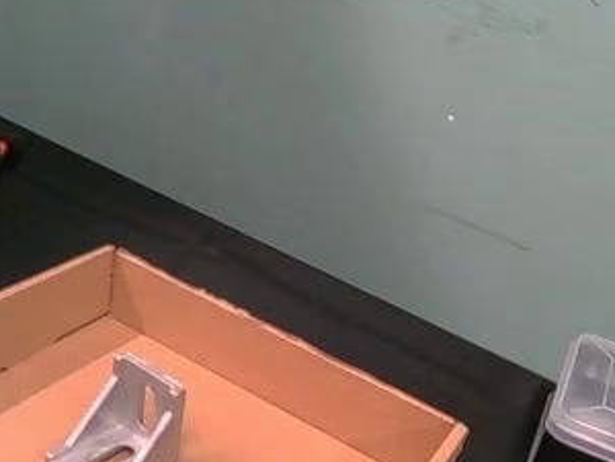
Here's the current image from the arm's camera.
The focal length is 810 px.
the spot at (365, 430) z-depth - 369 mm
the spot at (562, 286) camera range - 722 mm
the spot at (54, 99) depth from viewpoint - 998 mm
camera range to the spot at (548, 93) - 678 mm
the spot at (167, 321) camera distance - 409 mm
straight-line distance the spot at (515, 231) to the spot at (17, 23) - 640 mm
line length the spot at (54, 99) to the spot at (548, 93) - 600 mm
the spot at (515, 231)/the spot at (17, 23) closer to camera - The spot at (515, 231)
